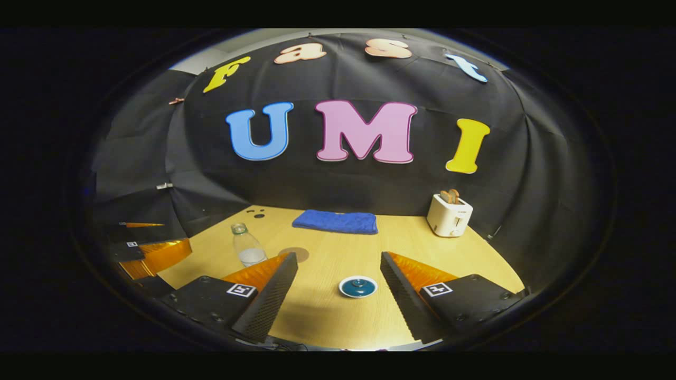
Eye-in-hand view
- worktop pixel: 327,311
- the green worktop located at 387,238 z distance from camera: can't see any green worktop
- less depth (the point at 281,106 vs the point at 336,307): the point at 336,307
